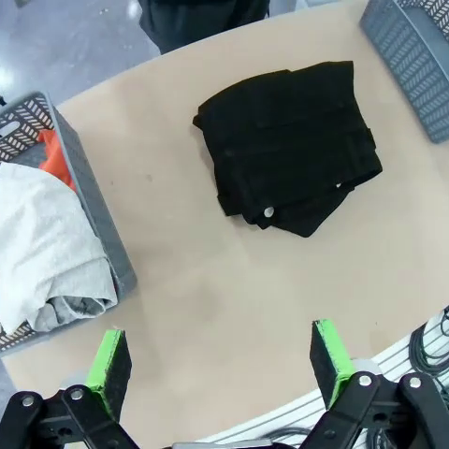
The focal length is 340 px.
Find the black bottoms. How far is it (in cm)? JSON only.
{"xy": [288, 144], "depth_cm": 42.9}
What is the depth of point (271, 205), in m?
0.41
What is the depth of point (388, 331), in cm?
48.3
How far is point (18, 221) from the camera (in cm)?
30.7
